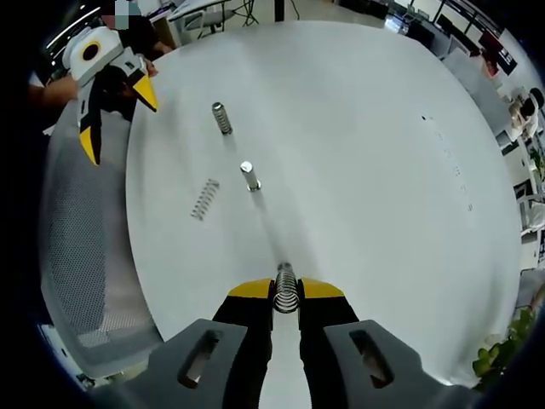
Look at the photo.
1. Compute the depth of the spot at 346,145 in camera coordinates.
9.3 inches.
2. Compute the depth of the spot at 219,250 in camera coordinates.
7.9 inches.
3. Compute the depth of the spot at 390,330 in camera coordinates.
6.6 inches.
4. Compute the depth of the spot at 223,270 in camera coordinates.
7.6 inches.
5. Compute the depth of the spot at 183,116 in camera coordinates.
10.0 inches.
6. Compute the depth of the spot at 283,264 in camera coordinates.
7.7 inches.
